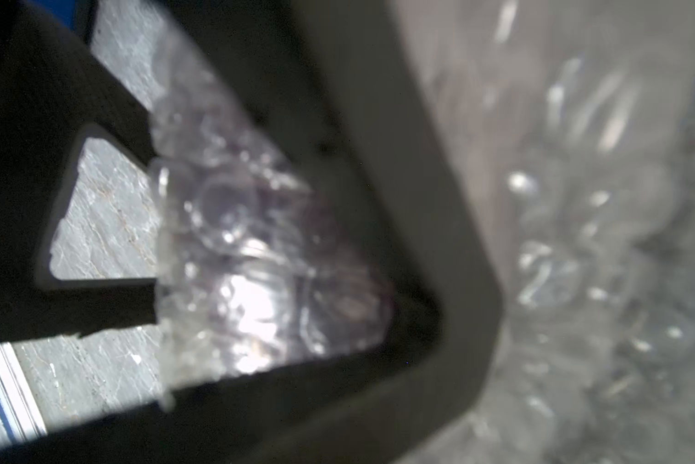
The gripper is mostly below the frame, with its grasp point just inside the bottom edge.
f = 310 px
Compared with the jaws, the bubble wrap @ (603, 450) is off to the right.
